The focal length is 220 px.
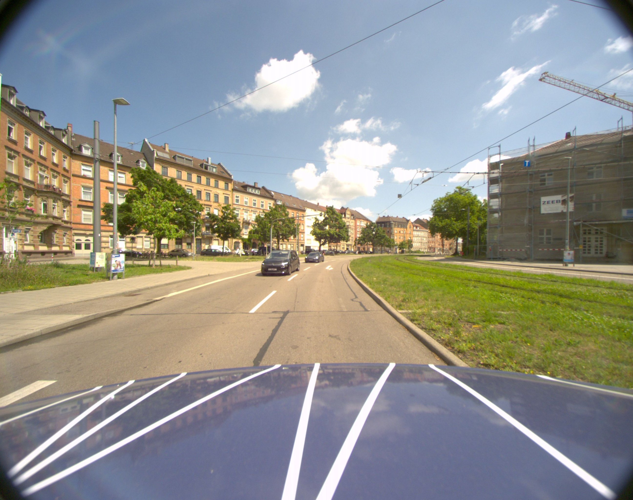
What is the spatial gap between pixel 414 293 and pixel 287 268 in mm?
8121

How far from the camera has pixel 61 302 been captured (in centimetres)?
697

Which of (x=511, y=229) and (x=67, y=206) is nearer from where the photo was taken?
(x=511, y=229)

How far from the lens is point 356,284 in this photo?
426 inches

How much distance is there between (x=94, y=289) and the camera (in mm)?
8956

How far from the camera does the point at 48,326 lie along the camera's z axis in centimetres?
494

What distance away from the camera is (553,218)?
25796 mm

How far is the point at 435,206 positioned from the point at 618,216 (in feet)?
112

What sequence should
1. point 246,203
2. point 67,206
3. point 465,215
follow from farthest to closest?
point 246,203 > point 465,215 > point 67,206

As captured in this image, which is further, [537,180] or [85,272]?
[537,180]

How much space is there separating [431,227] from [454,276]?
47000 mm

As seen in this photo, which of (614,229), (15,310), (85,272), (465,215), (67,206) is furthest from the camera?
(465,215)

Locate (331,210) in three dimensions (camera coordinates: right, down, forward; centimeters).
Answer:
(355, -1074, 5747)

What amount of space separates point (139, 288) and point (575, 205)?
130ft

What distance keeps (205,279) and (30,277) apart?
21.4ft

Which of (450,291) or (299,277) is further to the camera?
(299,277)

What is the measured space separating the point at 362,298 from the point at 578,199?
108ft

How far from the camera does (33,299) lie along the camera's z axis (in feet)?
23.0

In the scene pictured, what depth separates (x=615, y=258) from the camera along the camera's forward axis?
22.5m

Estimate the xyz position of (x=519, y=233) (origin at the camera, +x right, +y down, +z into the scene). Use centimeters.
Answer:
(2409, -230, 2652)

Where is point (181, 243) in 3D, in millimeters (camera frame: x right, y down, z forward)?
(-30673, -2091, 50068)

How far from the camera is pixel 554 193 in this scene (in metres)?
25.8

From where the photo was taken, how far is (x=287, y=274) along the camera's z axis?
45.1ft
